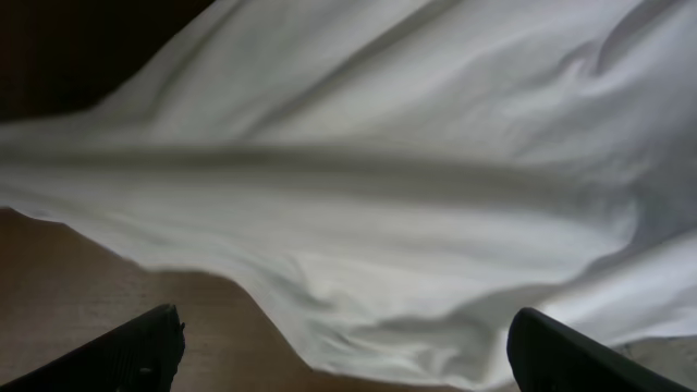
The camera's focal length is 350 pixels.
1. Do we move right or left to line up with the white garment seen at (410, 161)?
To grasp the white garment, the jaws have to slide right.
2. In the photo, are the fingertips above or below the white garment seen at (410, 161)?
In the photo, the fingertips are below the white garment seen at (410, 161).
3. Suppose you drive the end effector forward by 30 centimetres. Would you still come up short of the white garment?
No
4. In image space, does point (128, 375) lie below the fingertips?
Yes.
